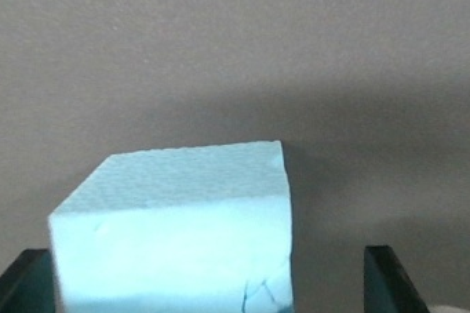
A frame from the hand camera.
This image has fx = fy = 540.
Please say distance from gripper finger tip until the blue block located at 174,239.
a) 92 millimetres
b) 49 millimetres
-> b
